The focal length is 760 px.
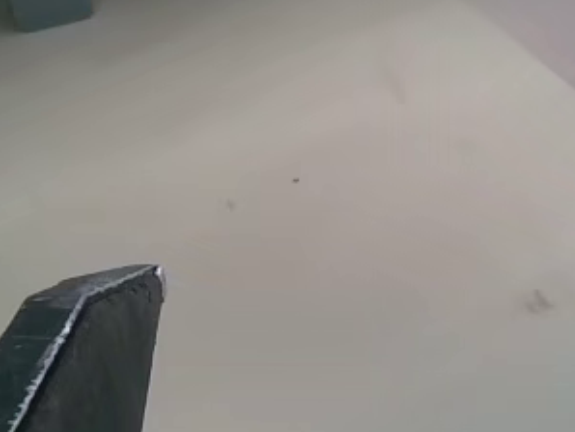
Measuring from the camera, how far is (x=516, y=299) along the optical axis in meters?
0.28

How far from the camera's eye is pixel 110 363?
8.2 cm

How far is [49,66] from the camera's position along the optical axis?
0.39m

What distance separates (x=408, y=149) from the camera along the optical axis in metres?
0.35

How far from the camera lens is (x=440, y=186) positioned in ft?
1.09

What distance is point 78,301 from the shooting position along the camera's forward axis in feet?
0.26

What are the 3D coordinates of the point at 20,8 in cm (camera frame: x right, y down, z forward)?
(-13.4, -10.5, 40.1)

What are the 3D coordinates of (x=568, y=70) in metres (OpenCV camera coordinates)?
(0.150, -0.078, 0.402)

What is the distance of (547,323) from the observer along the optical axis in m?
0.28

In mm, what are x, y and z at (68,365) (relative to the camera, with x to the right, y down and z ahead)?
(-20, 14, 70)

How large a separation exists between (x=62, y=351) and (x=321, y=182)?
0.27 metres

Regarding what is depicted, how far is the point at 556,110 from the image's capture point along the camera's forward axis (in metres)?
0.38

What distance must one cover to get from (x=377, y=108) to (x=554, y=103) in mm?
91

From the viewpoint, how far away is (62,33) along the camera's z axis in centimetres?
41.0
